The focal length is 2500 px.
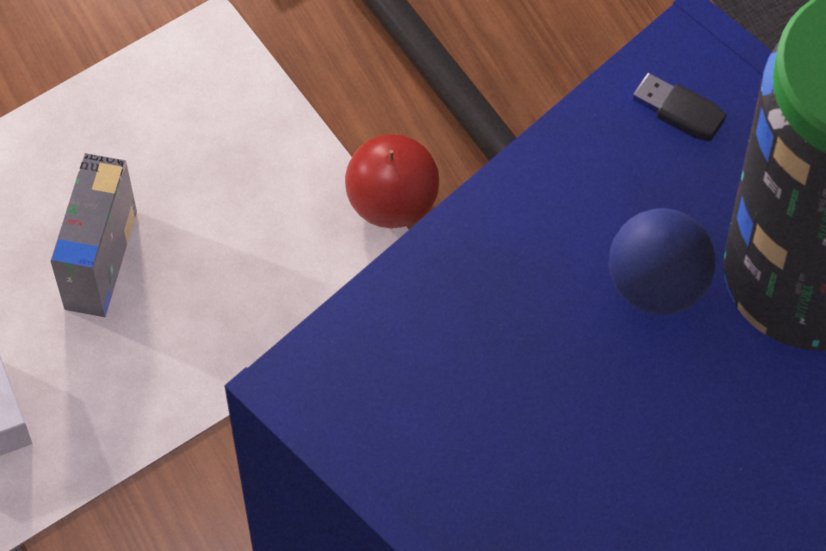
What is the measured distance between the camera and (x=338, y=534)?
95.2cm

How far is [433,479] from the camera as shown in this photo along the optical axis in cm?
91.8

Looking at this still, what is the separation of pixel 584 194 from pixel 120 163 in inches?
27.78

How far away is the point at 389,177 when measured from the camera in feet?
5.377

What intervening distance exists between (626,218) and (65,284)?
724mm

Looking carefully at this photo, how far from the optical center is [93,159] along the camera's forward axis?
1631 millimetres

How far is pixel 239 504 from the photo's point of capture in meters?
1.596

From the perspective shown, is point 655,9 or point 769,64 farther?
point 655,9

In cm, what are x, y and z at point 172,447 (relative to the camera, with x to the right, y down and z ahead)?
(-15.5, 11.1, 161.2)

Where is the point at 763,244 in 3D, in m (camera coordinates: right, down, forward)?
(0.125, -0.011, 0.890)

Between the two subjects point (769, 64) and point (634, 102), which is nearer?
point (769, 64)

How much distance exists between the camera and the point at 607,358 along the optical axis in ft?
3.087

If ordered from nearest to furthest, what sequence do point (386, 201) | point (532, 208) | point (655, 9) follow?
point (532, 208) < point (386, 201) < point (655, 9)

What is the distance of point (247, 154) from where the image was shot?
1713mm

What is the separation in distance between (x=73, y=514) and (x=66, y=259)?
0.533ft

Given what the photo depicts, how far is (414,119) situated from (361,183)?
0.335 feet

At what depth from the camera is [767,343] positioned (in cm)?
94.3
